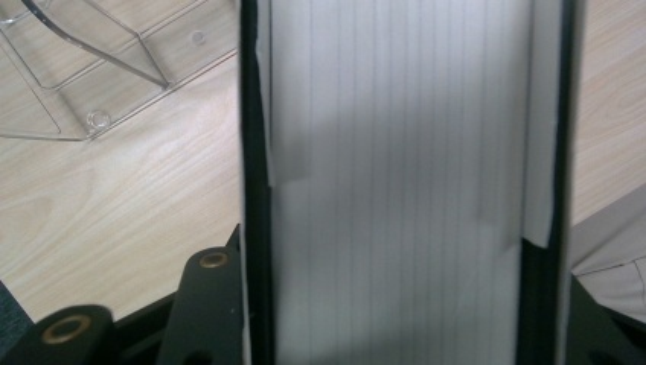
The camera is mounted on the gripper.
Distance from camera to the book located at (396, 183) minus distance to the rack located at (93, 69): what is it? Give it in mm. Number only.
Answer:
-190
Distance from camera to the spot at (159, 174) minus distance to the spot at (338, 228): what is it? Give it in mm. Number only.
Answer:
200
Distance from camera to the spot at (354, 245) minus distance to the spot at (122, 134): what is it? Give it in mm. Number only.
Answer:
-195
